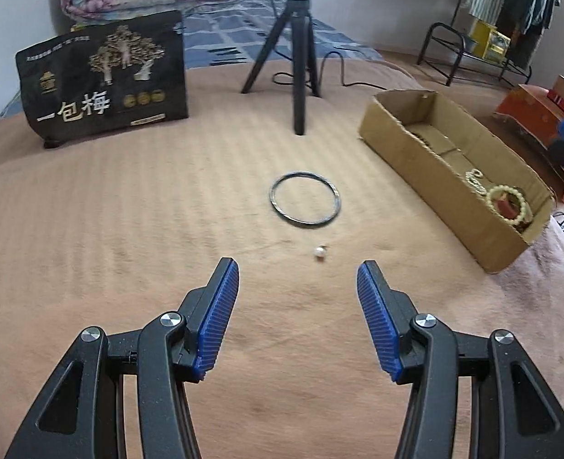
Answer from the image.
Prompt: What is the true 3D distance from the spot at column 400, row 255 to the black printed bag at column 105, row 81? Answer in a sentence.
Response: The spot at column 400, row 255 and the black printed bag at column 105, row 81 sit about 15.3 inches from each other.

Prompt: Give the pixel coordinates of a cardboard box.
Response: column 431, row 170

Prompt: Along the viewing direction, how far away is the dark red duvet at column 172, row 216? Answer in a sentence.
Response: I don't see a dark red duvet.

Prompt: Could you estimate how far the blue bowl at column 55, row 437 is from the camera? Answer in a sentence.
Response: There isn't a blue bowl in this view.

